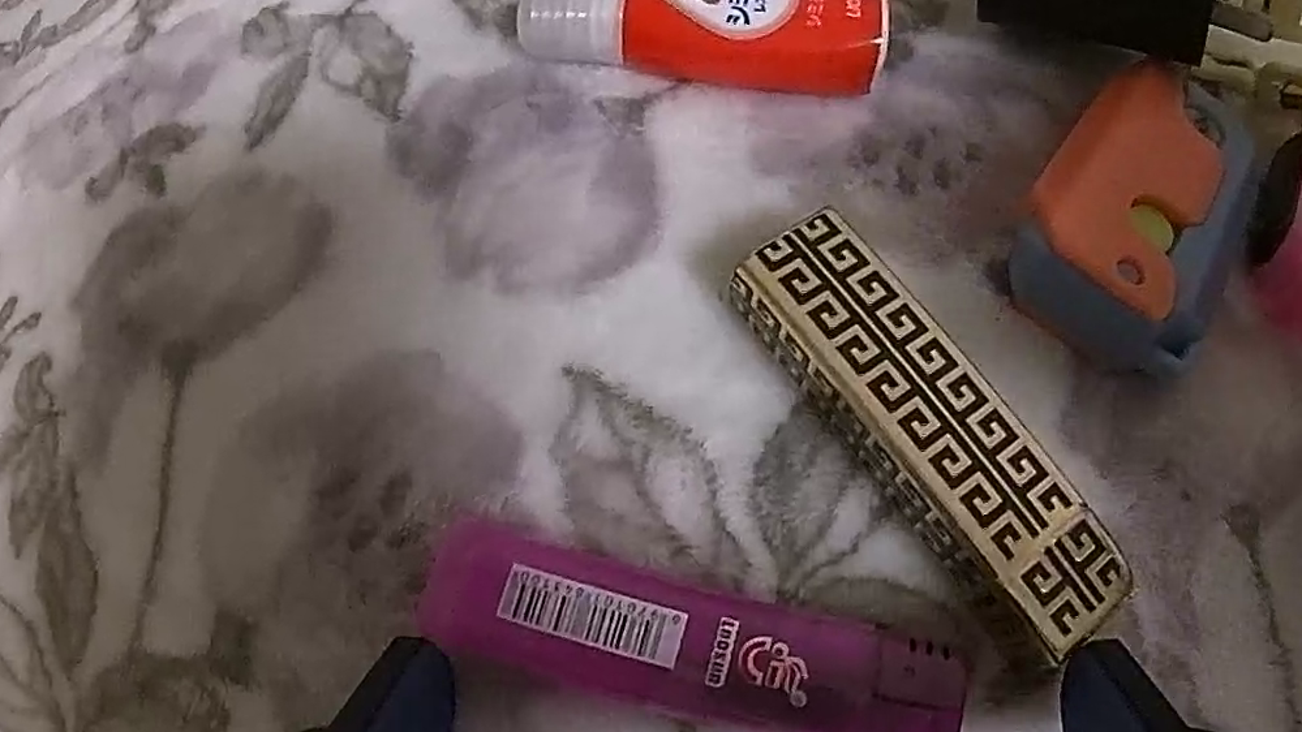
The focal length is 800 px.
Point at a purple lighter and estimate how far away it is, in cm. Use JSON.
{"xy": [691, 659], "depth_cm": 10.6}
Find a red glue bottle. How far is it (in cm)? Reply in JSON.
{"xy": [717, 34], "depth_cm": 14.1}
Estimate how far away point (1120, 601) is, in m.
0.11
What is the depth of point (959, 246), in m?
0.14
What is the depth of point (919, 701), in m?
0.11
